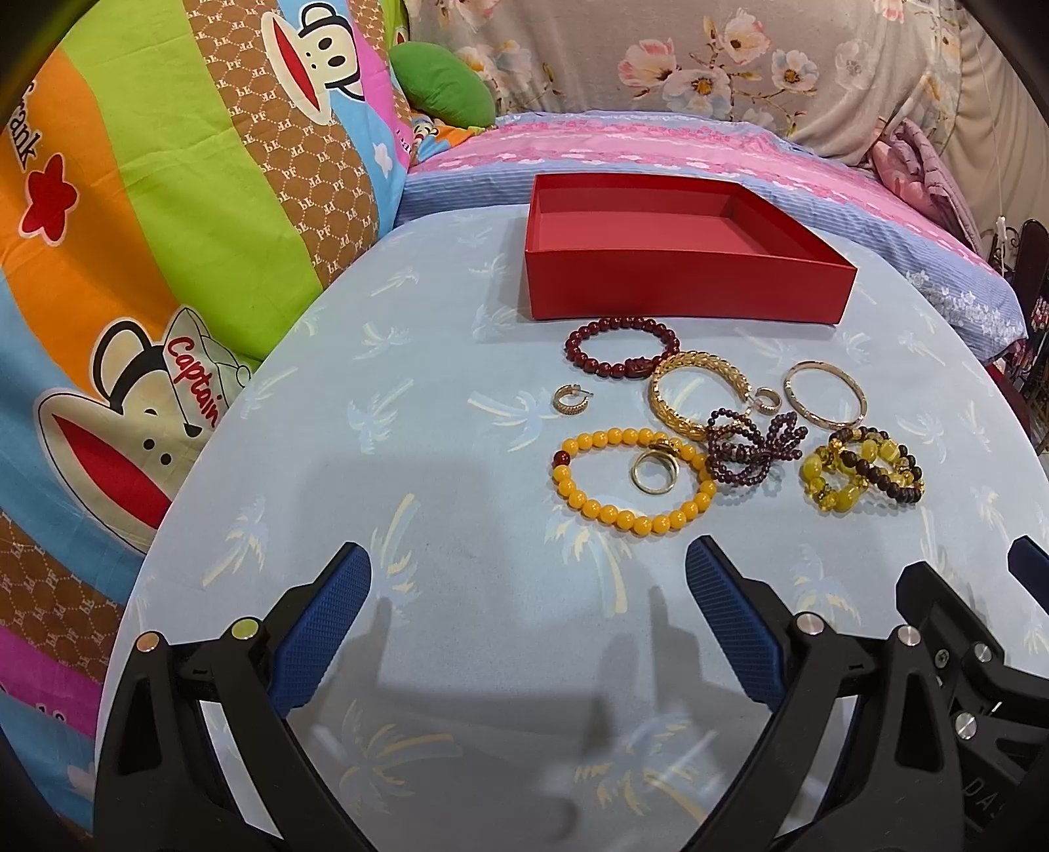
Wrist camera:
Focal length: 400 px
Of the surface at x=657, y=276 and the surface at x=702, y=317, the surface at x=657, y=276 is higher.
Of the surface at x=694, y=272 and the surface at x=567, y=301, the surface at x=567, y=301 is lower.
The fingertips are 2.5 cm off the table.
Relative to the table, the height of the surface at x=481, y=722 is 0.0 cm.
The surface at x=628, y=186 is 3.4 cm above the table.
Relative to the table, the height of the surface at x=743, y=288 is 2.7 cm.
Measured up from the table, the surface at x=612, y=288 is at 2.4 cm.
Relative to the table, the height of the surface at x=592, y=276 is 3.3 cm.
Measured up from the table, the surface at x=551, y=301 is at 1.6 cm.
